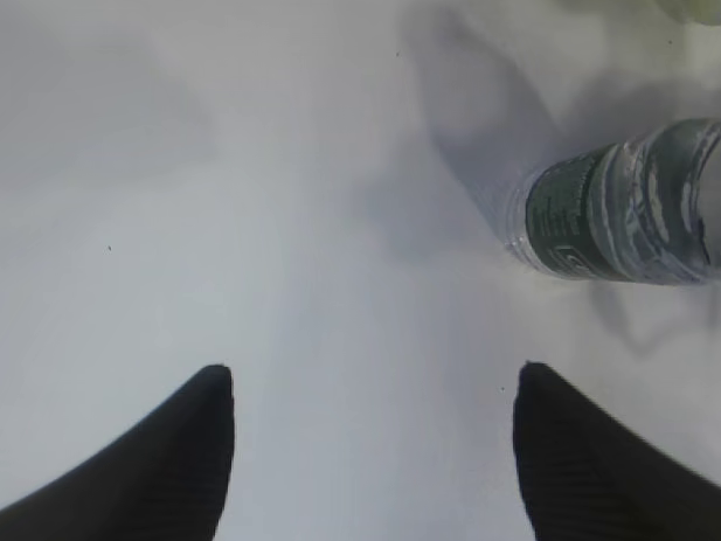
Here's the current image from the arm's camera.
### distance from camera to point (125, 500)? (in cm) Just the number.
7.3

### Point (170, 167) is how far from the camera? (in cm) Just the number.
26.5

### How much greater is the camera distance to point (300, 39) than to point (677, 497)? (in cm) Just the number.
20.0

### i need the depth for point (631, 171)
(in cm) Just the number.
19.5

### Which is the closer of the two, point (645, 356) or point (719, 152)?
point (719, 152)

### In three-dimensional space, how far apart are point (300, 39) and point (719, 152)? (in cm) Just the number.
18.5

